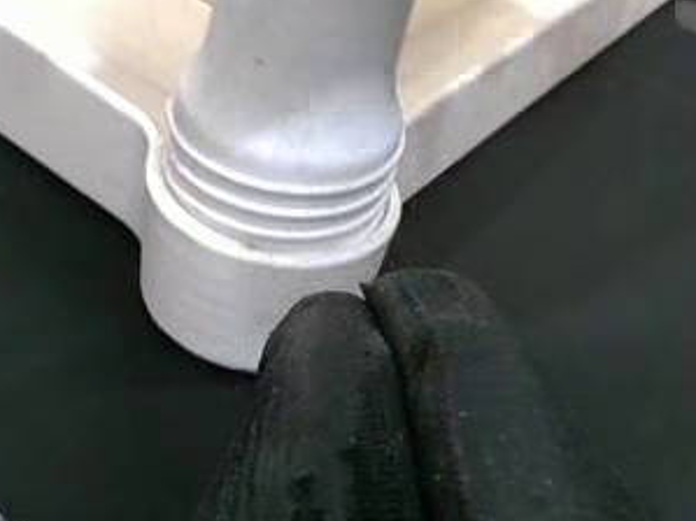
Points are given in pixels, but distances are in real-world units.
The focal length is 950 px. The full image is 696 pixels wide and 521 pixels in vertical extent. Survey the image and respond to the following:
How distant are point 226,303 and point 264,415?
12.8cm

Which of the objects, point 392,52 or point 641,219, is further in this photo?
point 641,219

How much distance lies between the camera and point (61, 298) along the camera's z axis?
219 mm

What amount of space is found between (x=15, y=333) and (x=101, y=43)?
0.251 feet

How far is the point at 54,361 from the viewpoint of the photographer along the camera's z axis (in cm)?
20.5

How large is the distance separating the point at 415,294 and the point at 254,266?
0.349ft

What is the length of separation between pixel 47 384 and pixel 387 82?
0.315 feet

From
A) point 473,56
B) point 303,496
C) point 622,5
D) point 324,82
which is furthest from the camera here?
point 622,5

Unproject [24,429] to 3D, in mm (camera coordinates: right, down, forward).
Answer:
(-66, 34, 191)

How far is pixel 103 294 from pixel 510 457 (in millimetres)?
172

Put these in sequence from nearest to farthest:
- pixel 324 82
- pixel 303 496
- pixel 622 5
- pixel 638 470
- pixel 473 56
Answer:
1. pixel 303 496
2. pixel 324 82
3. pixel 638 470
4. pixel 473 56
5. pixel 622 5

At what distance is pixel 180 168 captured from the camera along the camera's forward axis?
19.2 cm

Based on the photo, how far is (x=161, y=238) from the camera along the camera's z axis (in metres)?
0.198

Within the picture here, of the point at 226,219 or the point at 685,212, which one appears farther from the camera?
the point at 685,212

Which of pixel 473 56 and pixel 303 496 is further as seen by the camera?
pixel 473 56

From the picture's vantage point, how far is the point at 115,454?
19.1 centimetres

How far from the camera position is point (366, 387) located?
0.240 ft

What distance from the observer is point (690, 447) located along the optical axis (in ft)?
0.767

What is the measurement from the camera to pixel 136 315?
22.0cm

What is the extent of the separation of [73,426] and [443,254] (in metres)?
0.117

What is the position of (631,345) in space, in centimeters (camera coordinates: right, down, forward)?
(7.7, 2.3, 25.9)

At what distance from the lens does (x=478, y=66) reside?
0.922 feet

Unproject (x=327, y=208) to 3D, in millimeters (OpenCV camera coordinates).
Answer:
(-4, -11, 191)
